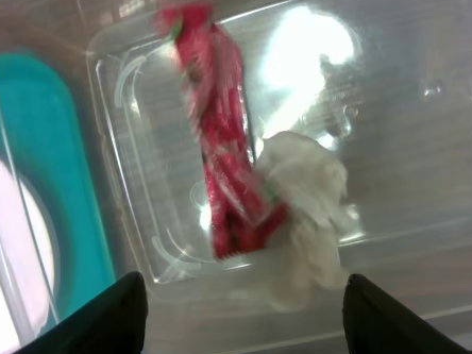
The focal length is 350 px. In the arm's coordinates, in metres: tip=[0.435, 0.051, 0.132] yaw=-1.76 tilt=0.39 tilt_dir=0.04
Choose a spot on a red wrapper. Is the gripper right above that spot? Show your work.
Red wrapper: at (248, 209)
Where the gripper would land: (263, 210)
Offset right in the image ≈ -0.010 m
Offset up in the image ≈ 0.000 m
Image right, in the arm's axes = (cos(yaw), sin(yaw)) = (cos(-1.76), sin(-1.76)) = (-0.188, -0.982)
Image up, in the arm's axes = (-sin(yaw), cos(yaw)) = (0.982, -0.188)
Move = offset right × image right + offset up × image up = -0.010 × (-0.188, -0.982) + 0.000 × (0.982, -0.188) = (0.002, 0.010) m
Target = tip + move = (0.435, 0.051) + (0.002, 0.010) = (0.437, 0.061) m
Length of the move = √(0.002² + 0.010²) = 0.010 m
Lined up (within 0.02 m)? 0.010 < 0.02, so yes
